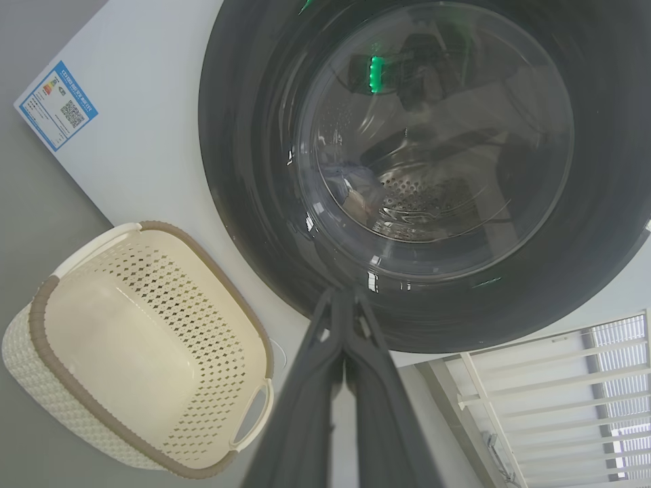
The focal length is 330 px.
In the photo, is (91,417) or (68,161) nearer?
(91,417)

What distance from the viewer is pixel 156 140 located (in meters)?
0.440

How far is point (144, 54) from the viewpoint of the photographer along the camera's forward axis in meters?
0.394

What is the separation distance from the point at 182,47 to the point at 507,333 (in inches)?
19.90

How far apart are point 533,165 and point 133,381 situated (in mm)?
596

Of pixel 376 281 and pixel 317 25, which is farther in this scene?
pixel 376 281

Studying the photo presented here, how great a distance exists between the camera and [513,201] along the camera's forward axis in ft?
1.177

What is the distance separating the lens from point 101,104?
43.6 cm

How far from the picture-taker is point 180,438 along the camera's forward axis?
0.469m

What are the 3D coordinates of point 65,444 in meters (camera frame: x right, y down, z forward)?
(-0.308, 0.238, 0.391)

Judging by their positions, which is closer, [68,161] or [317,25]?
[317,25]

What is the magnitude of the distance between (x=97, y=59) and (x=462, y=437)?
6.663 ft

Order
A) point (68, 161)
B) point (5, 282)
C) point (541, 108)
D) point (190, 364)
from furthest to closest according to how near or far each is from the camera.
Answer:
point (190, 364), point (68, 161), point (5, 282), point (541, 108)

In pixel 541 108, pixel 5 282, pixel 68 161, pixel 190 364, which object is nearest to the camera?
pixel 541 108

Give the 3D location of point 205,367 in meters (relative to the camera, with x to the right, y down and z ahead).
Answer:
(-0.204, 0.213, 0.572)

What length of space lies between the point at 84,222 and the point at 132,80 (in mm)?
234

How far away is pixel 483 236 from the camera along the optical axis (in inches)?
15.21

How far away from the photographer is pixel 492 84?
0.319 m

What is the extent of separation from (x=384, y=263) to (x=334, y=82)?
22.2 centimetres

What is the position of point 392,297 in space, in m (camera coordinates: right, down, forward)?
(0.091, 0.072, 0.431)

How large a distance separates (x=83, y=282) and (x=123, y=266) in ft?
0.174

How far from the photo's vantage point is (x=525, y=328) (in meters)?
0.377

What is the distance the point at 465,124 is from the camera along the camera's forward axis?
13.56 inches
